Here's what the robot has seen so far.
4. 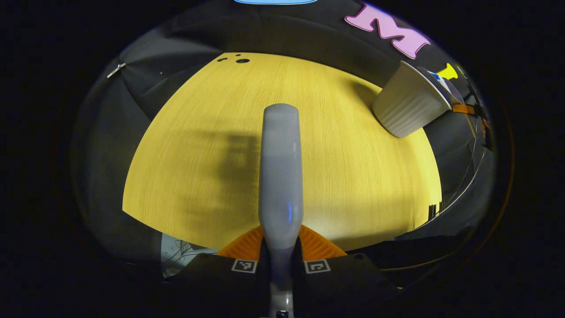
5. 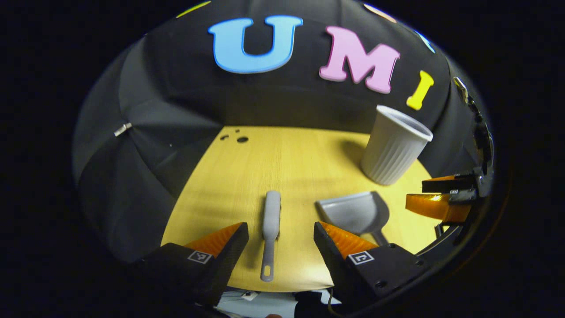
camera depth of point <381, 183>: 414 millimeters
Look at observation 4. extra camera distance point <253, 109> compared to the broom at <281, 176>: 146 millimeters
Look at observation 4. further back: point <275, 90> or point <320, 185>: point <275, 90>
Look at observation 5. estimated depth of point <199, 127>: 608 millimeters
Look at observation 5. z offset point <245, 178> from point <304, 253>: 181 millimeters
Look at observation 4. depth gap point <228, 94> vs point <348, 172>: 37 millimeters
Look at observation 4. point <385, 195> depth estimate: 217 millimeters
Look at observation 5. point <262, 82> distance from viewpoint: 470 millimeters
